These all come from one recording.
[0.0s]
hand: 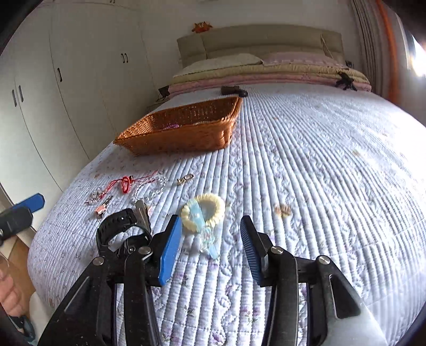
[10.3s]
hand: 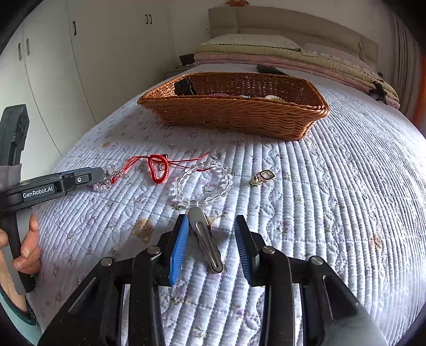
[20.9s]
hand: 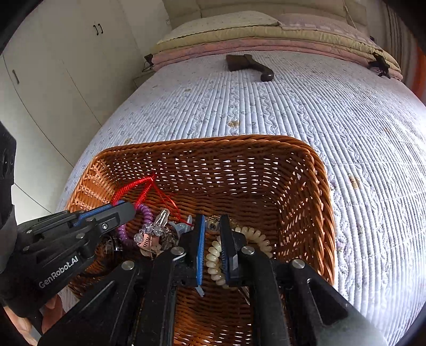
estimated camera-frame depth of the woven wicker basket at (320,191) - 10 cm
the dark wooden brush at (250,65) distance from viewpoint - 43 cm
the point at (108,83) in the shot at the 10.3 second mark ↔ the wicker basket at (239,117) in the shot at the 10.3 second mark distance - 123 cm
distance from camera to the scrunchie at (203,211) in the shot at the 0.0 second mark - 20 cm
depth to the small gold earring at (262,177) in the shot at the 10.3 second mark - 17 cm
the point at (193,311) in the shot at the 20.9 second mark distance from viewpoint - 11 cm
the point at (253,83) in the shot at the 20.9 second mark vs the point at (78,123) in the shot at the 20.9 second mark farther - The point at (78,123) in the shot at the 20.9 second mark
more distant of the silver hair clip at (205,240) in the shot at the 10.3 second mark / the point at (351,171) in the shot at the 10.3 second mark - The point at (351,171) in the shot at the 10.3 second mark
